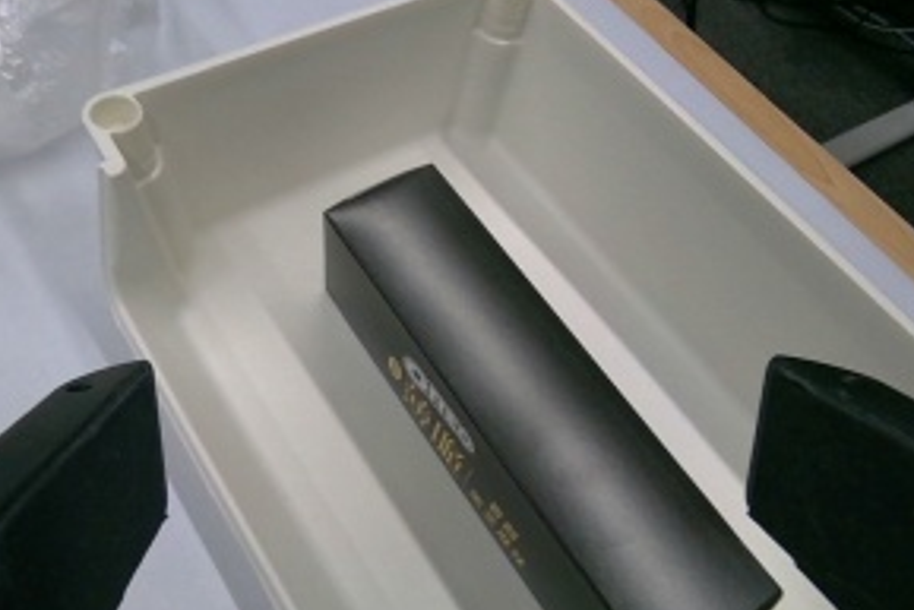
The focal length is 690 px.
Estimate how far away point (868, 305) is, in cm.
22.9
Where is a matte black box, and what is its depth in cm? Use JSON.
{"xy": [643, 576], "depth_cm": 19.5}
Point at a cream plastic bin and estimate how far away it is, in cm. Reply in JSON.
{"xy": [463, 80], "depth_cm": 32.3}
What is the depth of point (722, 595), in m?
0.194
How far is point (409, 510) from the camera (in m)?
0.256
